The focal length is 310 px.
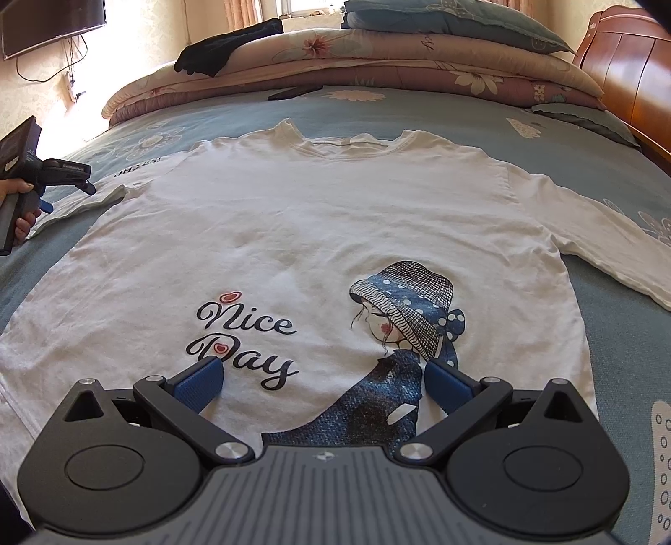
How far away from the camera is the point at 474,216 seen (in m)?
0.237

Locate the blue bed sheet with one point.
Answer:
(607,335)

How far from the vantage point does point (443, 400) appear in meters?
0.111

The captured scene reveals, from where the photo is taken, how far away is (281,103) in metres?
0.613

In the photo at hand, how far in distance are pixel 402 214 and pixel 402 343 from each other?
0.128 metres

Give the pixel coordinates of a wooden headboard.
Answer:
(629, 71)

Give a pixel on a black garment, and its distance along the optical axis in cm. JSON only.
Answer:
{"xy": [226, 43], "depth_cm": 74.2}

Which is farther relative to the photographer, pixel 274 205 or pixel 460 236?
pixel 274 205

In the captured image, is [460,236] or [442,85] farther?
[442,85]

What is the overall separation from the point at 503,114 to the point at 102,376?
80.5cm

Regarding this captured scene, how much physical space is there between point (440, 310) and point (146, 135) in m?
0.757

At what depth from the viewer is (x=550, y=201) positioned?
0.843 ft

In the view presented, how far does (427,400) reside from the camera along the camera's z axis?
136 millimetres

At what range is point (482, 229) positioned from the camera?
224 mm

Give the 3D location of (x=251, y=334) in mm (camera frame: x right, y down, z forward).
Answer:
(-41, 26, 170)

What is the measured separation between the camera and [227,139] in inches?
16.97

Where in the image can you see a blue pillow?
[453,18]

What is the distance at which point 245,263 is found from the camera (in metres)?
0.217

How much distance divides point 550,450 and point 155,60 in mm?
2624

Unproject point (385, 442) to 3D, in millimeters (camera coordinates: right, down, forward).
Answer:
(27, 69, 125)

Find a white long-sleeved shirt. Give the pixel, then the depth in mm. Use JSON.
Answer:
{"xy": [293, 226], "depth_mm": 246}

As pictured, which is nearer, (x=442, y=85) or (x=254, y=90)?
(x=442, y=85)
